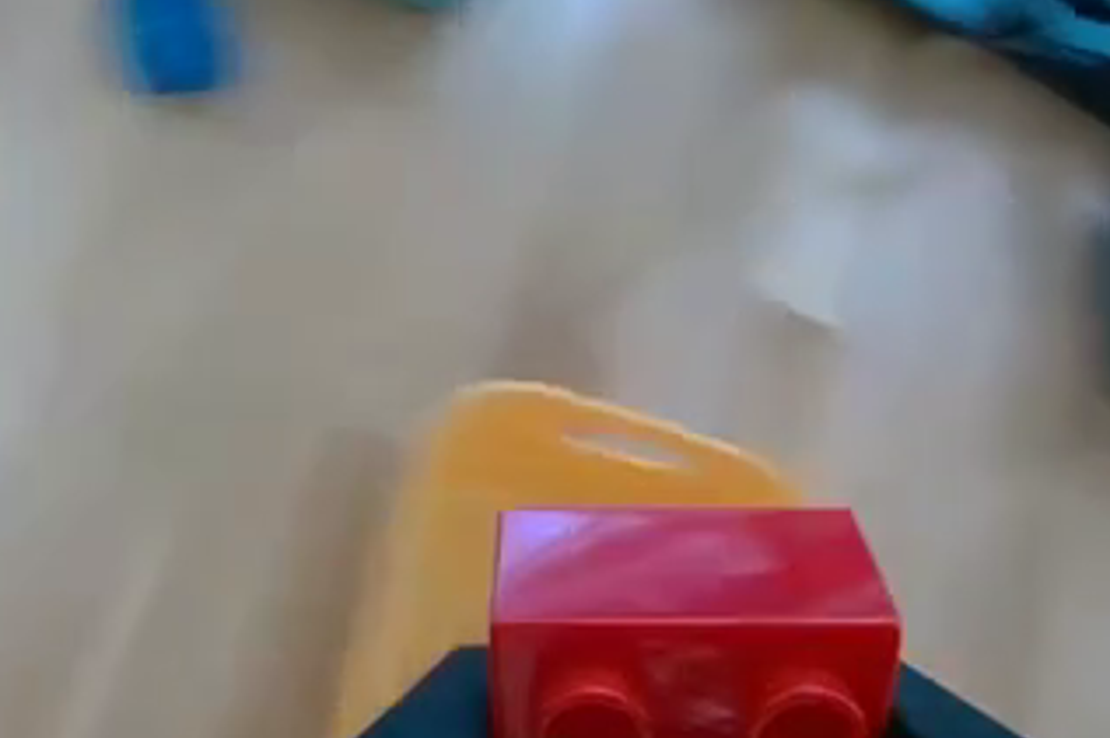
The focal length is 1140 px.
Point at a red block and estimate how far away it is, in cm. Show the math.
Location: (691, 620)
Edges: (495, 720), (884, 720)
Apparent size = 884 − 495 = 389 px
True size ≈ 3.0 cm
Distance = focal length × true size / apparent size = 1140 × 3.0 / 389 = 8.8 cm
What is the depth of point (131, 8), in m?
0.380
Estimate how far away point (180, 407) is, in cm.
37.9
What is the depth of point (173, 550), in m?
0.369
